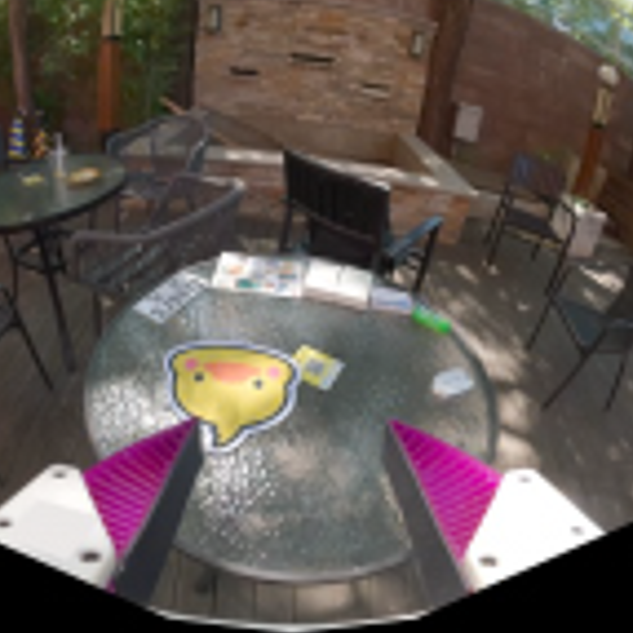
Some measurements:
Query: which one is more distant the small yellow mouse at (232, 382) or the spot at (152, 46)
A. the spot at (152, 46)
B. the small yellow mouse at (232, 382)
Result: A
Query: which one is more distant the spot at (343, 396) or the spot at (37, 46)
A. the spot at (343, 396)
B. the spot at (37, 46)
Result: B
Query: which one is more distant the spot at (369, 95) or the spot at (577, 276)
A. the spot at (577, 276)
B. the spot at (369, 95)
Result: B
